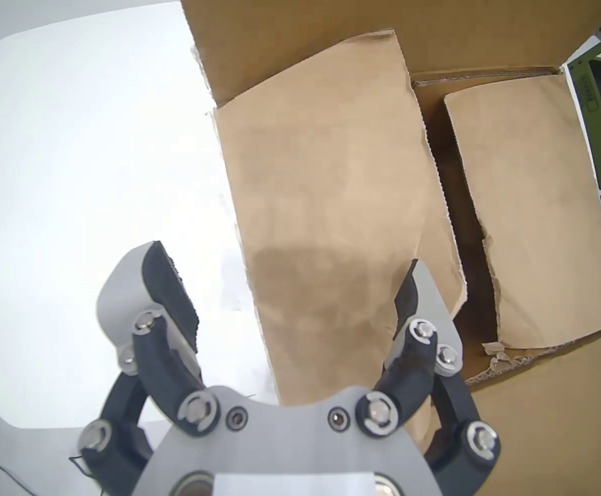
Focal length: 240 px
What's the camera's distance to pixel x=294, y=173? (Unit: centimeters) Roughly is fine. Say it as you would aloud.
Sixteen centimetres
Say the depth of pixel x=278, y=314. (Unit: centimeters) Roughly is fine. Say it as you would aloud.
Sixteen centimetres
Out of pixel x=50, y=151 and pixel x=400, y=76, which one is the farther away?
Pixel x=50, y=151
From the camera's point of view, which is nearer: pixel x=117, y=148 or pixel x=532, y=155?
Pixel x=532, y=155
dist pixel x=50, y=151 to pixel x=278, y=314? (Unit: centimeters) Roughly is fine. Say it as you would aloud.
Forty centimetres
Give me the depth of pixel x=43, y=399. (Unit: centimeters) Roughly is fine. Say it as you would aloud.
Twenty-seven centimetres
